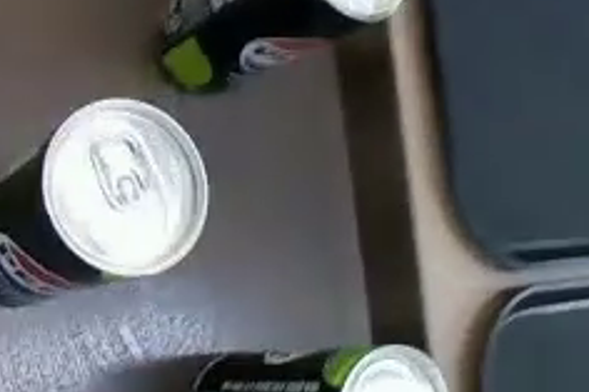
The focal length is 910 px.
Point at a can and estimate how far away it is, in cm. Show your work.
Location: (123, 191)
Edge pixels: (33, 154), (143, 276)
Size in pixels = sqrt((143 - 33)**2 + (276 - 154)**2) = 164 px
Real size ~ 4.7 cm
Depth = focal length * real size / size in pixels = 910 * 4.7 / 164 = 26.1 cm
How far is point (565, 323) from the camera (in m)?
0.56
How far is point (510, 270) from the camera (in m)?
0.53
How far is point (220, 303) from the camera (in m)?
0.41
